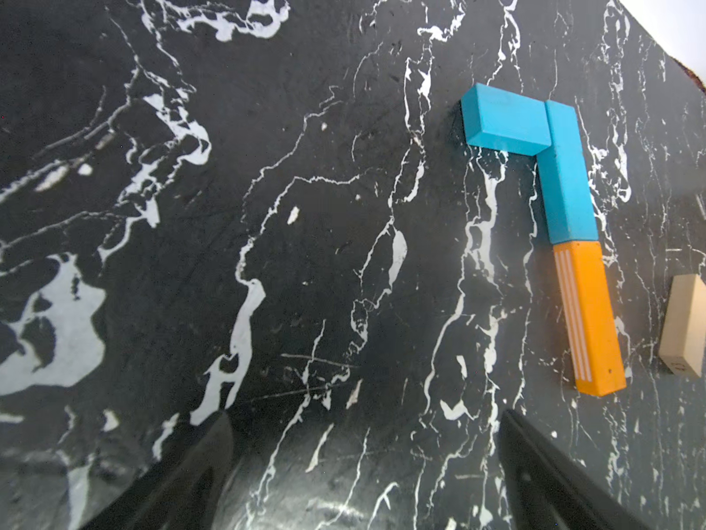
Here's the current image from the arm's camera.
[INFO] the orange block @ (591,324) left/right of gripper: right
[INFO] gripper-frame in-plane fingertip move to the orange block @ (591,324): right: 13.7 centimetres, down: 2.7 centimetres
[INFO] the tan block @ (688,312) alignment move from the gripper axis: right: 24.8 centimetres, down: 5.0 centimetres
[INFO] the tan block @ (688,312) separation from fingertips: 28.2 centimetres
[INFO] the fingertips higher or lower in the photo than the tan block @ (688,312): lower
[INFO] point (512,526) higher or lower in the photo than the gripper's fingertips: lower
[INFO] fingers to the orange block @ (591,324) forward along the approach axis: 8.1 centimetres
